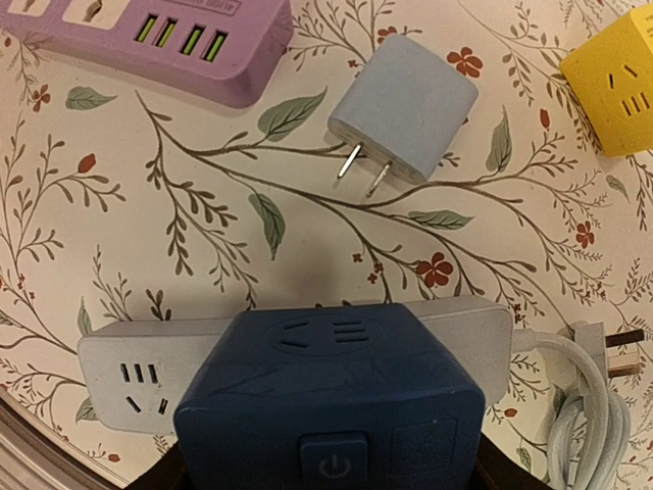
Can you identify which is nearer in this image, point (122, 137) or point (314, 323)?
point (314, 323)

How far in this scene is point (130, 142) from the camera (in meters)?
0.132

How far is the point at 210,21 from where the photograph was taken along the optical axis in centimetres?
10.1

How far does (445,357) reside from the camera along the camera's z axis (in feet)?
0.225

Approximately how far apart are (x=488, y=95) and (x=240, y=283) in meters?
0.138

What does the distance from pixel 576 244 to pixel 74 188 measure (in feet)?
0.808

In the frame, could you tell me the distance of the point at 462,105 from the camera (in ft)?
0.368

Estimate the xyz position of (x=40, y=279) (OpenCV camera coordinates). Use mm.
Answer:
(-145, 18, 134)

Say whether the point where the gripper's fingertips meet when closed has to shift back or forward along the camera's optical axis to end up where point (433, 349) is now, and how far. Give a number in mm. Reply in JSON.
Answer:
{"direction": "back", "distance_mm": 20}

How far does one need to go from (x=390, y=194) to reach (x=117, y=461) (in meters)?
0.200

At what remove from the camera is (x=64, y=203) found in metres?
0.132

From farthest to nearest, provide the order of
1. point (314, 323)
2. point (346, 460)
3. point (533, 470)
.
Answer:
point (533, 470) > point (314, 323) > point (346, 460)

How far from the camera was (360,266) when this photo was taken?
14.1 centimetres

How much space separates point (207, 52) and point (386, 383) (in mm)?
114

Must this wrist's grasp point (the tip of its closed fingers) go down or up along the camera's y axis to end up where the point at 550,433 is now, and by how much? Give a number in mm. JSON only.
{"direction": "down", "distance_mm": 57}

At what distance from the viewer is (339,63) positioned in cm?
13.4

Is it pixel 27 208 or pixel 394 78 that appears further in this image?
pixel 27 208

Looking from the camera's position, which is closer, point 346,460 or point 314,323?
point 346,460

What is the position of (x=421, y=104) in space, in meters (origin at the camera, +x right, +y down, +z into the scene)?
(0.032, -0.048, 0.111)

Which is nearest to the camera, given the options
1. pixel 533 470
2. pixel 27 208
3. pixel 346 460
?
pixel 346 460

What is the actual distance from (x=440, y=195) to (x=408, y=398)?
103 mm

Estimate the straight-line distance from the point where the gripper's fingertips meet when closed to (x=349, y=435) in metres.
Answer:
0.044

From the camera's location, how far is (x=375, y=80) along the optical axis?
11.0 cm

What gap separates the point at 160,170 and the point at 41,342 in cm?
11.6

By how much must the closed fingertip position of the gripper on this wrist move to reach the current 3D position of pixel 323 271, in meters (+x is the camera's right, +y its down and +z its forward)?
(-0.003, -0.041, 0.047)

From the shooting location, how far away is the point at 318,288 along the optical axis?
0.462 ft

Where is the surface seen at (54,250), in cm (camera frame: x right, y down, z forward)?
(-13.3, 0.4, 13.3)
